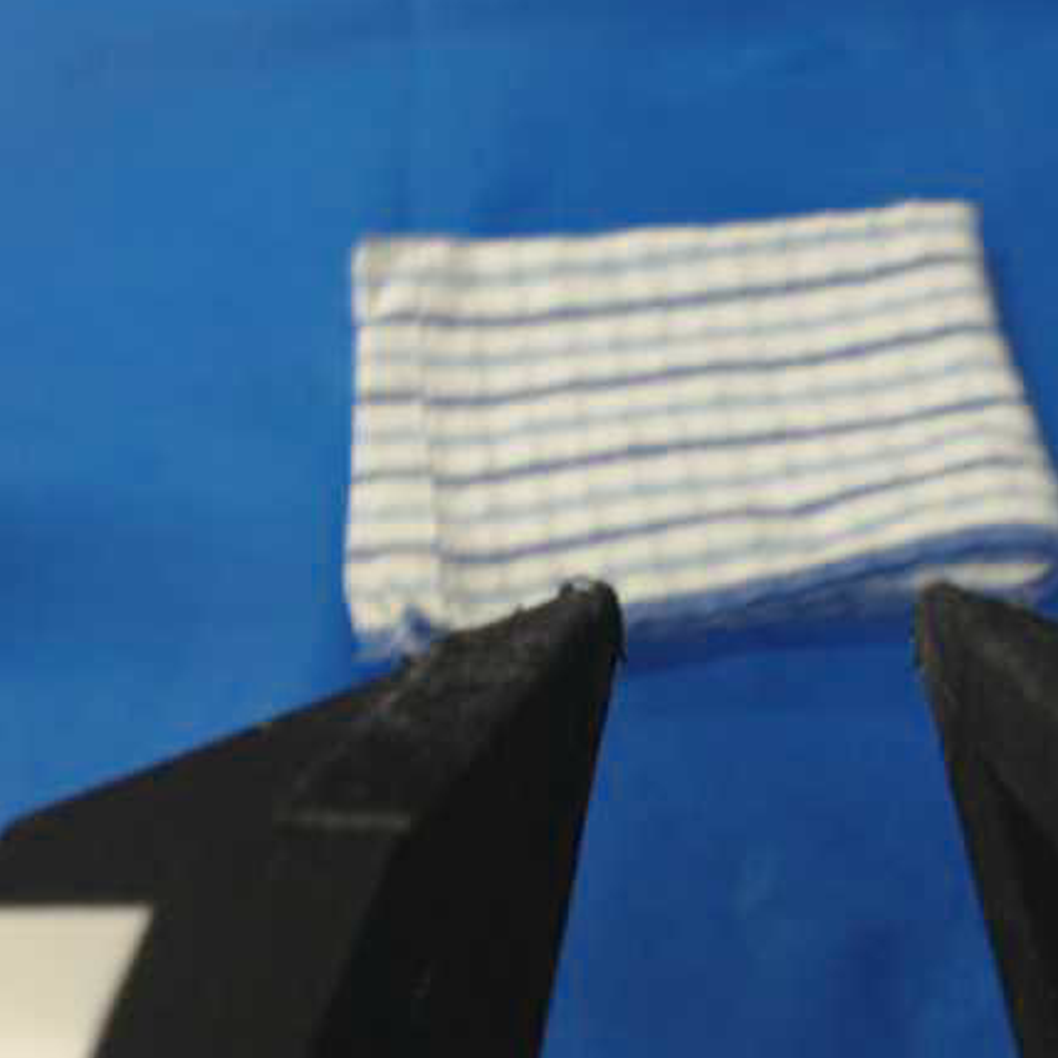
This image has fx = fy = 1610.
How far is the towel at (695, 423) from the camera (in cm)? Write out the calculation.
True size ~ 18.0 cm
Opposite edges: (352, 447), (1030, 400)
Size in pixels = sqrt((1030 - 352)**2 + (447 - 400)**2) = 680 px
Distance = focal length * true size / size in pixels = 1610 * 18.0 / 680 = 42.6 cm
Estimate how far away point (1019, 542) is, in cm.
39.8
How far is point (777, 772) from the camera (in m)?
0.377
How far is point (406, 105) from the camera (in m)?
0.520
